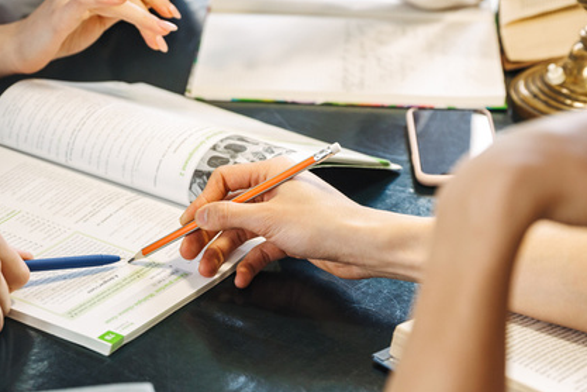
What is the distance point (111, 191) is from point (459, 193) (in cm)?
59

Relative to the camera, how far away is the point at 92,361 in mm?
859

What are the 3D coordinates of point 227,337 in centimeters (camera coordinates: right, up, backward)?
(-6, -14, -90)

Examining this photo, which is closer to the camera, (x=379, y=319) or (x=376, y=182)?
(x=379, y=319)

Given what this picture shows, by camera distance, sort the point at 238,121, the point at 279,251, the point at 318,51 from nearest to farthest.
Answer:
the point at 279,251, the point at 238,121, the point at 318,51

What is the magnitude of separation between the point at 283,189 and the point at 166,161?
16 centimetres

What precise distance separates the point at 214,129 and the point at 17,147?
27 cm

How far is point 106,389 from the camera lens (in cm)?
68

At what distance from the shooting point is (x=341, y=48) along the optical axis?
5.01ft

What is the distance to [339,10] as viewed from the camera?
1.67m

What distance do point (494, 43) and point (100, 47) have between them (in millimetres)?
640

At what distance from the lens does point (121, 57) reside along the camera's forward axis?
1504 millimetres

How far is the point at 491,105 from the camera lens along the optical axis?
1.38m

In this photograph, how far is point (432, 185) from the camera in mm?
1170

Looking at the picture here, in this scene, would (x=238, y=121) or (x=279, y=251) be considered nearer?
(x=279, y=251)

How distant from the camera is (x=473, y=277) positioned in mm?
634

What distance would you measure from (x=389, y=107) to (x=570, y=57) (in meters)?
0.26

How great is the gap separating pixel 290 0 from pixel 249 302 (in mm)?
861

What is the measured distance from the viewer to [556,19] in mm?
1522

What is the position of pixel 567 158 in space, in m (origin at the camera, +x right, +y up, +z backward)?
(0.18, 0.02, -0.64)

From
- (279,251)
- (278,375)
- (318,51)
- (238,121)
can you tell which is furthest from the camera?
(318,51)

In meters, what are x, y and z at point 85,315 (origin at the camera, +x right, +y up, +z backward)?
(-0.20, -0.12, -0.91)

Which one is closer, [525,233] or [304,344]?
[525,233]
